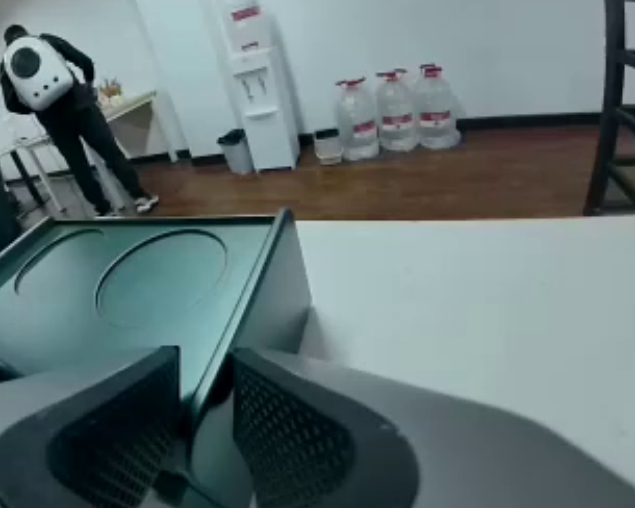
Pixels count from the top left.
what depth is the spot at pixel column 234, row 117 at 2.21 metres
Which one is more in the foreground, the spot at pixel column 119, row 309 or the spot at pixel column 53, row 159? the spot at pixel column 119, row 309
Quick one: depth of the spot at pixel column 182, row 161? 2.65 metres
Camera distance of the spot at pixel column 288, row 384? 0.09 metres
Out of the spot at pixel column 153, row 436 and the spot at pixel column 130, row 207, which is closer in? the spot at pixel column 153, row 436
